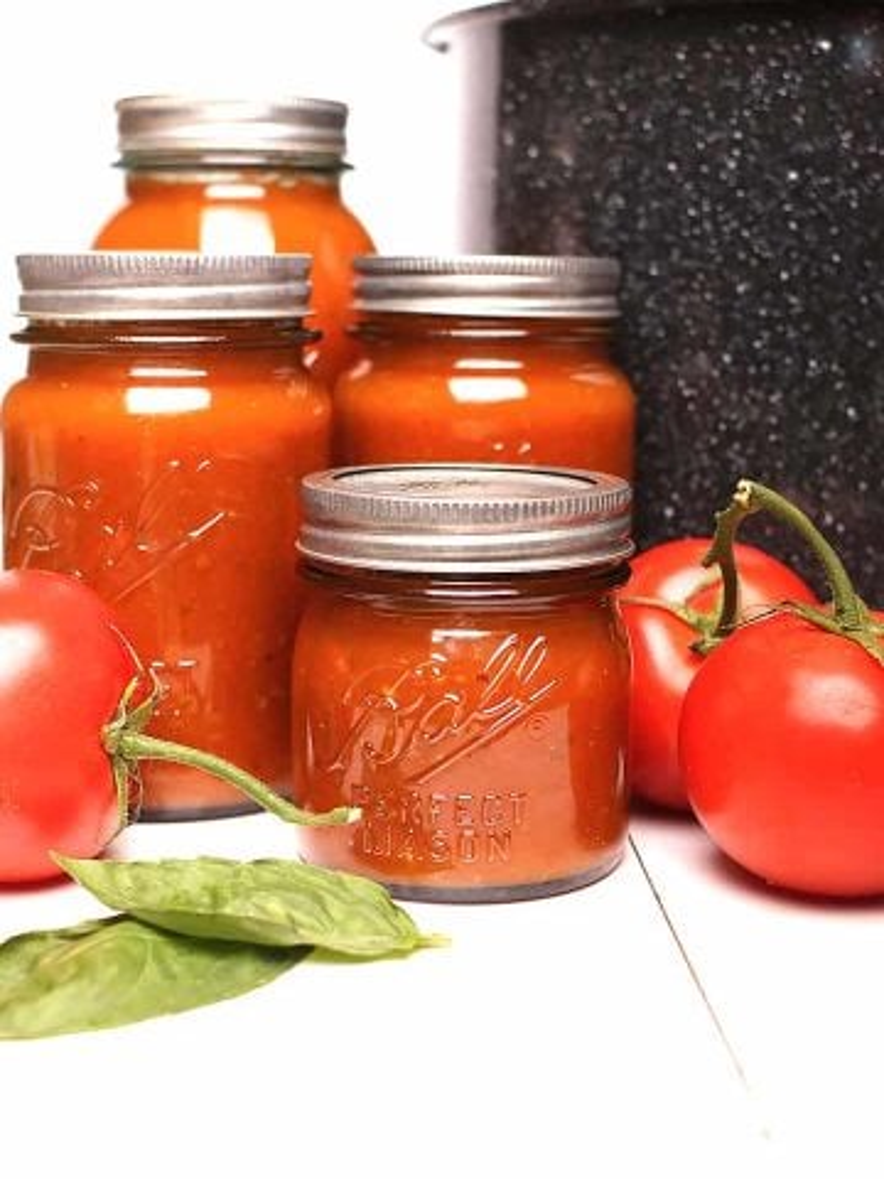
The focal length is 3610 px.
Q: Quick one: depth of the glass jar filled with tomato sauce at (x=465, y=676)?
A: The glass jar filled with tomato sauce at (x=465, y=676) appears at a camera distance of 32.5 in.
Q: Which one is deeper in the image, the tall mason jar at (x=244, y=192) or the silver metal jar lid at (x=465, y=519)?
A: Comparing the silver metal jar lid at (x=465, y=519) with the tall mason jar at (x=244, y=192), the object at greater depth is the tall mason jar.
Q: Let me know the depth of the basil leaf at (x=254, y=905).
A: The z-distance from the camera to the basil leaf at (x=254, y=905) is 31.1 in.
